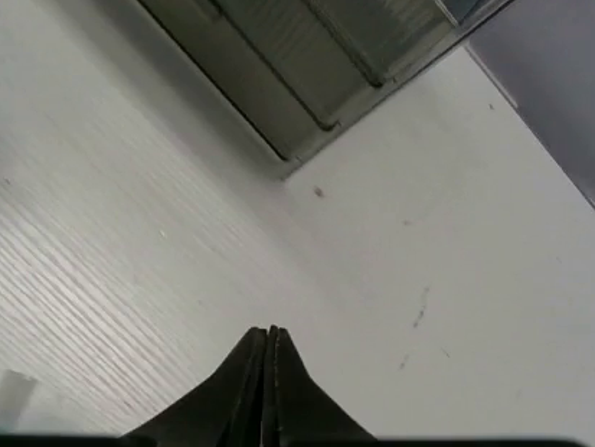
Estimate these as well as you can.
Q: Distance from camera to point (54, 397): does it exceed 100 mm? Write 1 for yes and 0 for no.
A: 1
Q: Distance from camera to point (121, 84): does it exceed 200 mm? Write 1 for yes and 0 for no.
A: 1
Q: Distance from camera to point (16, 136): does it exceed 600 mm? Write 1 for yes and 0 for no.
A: 0
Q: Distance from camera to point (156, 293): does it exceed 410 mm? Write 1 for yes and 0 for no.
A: 0
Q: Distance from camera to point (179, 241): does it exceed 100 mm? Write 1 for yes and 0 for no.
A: 1
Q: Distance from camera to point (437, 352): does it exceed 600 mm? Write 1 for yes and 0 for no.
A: 0
